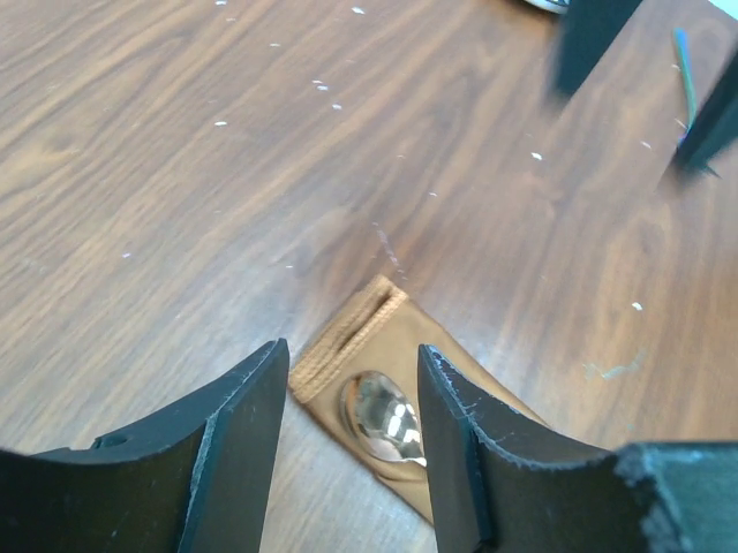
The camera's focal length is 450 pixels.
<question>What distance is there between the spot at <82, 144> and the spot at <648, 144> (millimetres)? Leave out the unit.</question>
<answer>452</answer>
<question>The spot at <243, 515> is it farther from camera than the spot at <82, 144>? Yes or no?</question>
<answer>no</answer>
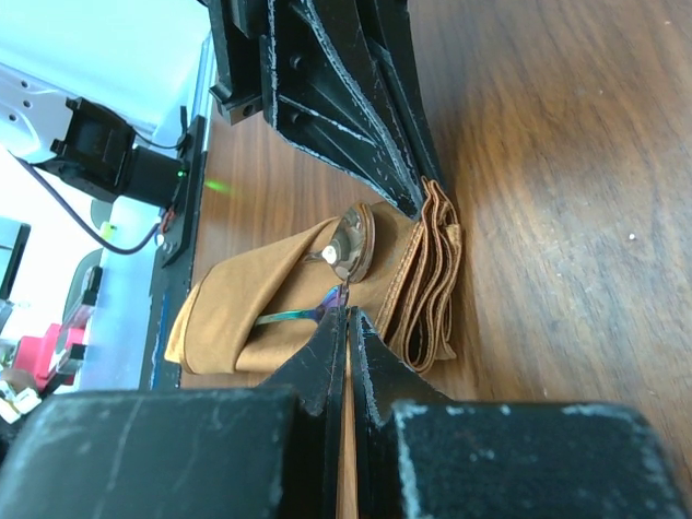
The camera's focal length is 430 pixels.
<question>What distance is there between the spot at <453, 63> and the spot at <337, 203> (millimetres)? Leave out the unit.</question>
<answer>100</answer>
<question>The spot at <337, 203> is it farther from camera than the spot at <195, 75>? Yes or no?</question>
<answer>no</answer>
